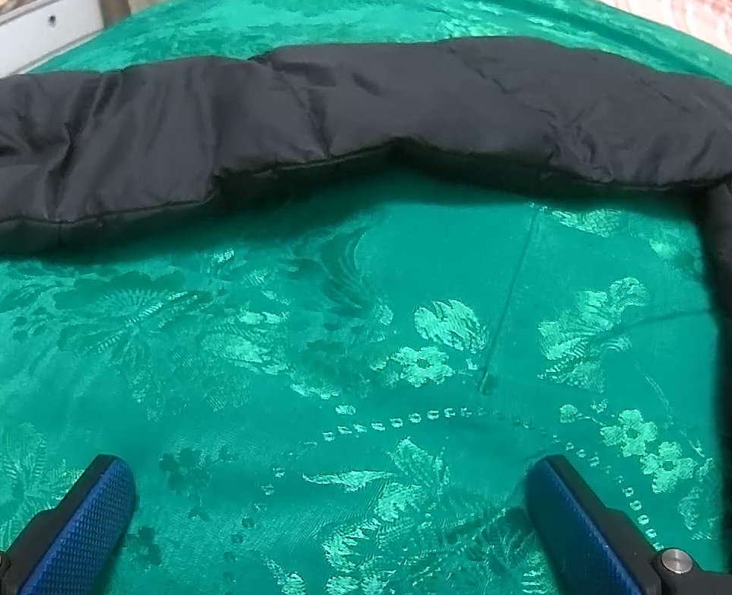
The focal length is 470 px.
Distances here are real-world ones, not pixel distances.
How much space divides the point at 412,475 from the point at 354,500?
0.014 meters

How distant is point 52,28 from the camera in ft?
4.252

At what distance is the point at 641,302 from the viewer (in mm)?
135

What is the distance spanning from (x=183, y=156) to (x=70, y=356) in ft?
0.268

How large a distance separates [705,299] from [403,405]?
0.120 metres

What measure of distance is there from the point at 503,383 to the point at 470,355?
0.011m

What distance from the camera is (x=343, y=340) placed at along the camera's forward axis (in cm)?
12.2

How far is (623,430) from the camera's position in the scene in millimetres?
103

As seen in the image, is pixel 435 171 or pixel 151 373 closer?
pixel 151 373

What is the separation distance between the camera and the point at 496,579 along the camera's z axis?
8.0 centimetres

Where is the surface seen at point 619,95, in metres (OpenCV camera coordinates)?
(0.132, -0.105, 0.202)

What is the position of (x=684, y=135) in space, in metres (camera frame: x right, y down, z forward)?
(0.154, -0.079, 0.179)

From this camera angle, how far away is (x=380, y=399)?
11.0 centimetres

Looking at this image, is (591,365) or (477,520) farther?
(591,365)

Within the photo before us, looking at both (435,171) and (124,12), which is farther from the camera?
(124,12)

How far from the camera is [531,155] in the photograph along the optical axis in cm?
16.1

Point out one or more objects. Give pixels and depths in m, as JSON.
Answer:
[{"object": "green bedspread", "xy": [259, 357], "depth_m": 0.117}]

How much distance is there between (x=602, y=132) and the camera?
0.176 metres
